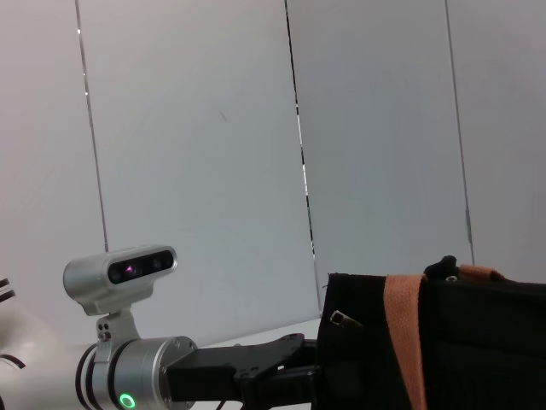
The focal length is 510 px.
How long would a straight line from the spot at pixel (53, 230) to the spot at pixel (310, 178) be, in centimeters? 47.7
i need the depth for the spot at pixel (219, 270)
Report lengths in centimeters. 97.0
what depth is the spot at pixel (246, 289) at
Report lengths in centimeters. 99.2
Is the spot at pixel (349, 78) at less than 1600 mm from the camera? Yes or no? yes
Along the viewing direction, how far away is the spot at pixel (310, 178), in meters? 1.031
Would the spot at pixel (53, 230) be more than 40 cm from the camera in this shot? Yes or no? yes
